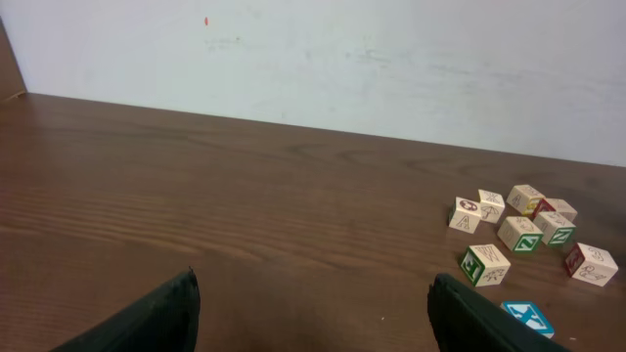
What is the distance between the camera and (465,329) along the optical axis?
0.250 ft

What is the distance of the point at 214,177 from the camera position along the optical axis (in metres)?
0.435

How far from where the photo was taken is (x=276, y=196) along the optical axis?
41.5 centimetres

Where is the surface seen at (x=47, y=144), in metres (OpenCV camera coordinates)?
(-0.392, -0.048, 0.460)

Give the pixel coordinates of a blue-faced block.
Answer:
(529, 318)

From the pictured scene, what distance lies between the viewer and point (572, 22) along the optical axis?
50.2cm

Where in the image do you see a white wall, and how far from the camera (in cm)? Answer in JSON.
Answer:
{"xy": [392, 59], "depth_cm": 54.3}

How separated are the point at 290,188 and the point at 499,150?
44.2 cm

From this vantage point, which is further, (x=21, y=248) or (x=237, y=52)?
(x=237, y=52)

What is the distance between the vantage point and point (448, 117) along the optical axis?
59.2cm

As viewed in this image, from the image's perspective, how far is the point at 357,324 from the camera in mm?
270

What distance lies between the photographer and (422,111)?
589 mm

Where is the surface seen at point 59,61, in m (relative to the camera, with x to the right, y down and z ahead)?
(-0.468, -0.212, 0.574)

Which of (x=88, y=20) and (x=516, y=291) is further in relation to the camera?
(x=88, y=20)

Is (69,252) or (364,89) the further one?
(364,89)

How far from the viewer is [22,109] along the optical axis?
54.6 centimetres

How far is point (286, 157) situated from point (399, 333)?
1.016ft

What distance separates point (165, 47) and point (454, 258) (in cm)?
56.0

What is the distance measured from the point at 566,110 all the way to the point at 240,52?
1.961 ft
